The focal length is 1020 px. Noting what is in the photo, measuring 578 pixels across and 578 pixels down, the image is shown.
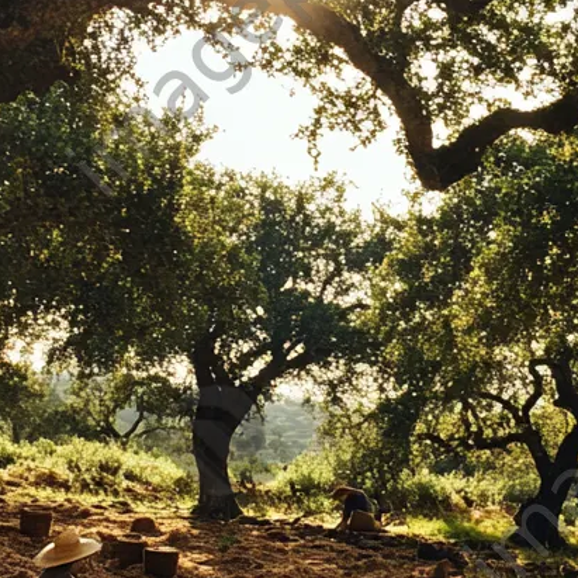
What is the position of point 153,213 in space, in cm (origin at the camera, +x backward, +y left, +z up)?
(-1954, 251, 140)

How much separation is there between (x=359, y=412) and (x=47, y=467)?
9.69 metres

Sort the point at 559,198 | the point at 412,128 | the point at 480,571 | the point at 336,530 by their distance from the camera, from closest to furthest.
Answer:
the point at 412,128 → the point at 559,198 → the point at 480,571 → the point at 336,530

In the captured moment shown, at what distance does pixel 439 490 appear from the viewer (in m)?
34.2

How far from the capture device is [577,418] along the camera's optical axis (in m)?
27.1

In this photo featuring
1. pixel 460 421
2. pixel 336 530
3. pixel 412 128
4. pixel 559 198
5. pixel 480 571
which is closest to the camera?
pixel 412 128

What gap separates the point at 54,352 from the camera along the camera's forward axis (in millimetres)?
24338

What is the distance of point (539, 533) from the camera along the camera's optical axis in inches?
994

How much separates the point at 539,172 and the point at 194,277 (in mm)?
6925

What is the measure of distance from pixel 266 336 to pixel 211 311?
7.36 metres

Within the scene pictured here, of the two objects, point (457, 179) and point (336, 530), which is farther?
point (336, 530)

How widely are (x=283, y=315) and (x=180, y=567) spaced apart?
52.3 feet

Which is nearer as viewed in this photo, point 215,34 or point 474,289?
point 215,34

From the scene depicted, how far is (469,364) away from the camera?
76.6 ft

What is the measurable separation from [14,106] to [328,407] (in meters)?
17.8

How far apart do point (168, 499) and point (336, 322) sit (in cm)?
772

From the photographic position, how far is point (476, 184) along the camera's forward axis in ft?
77.8

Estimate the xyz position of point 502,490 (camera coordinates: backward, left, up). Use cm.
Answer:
(-4681, -1009, -949)

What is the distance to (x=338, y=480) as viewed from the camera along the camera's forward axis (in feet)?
114

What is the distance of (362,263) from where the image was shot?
35.3m

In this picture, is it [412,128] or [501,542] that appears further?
[501,542]

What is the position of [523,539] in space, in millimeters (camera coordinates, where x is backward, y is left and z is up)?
(-24489, -5817, -6202)

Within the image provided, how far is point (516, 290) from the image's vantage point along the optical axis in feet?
55.1
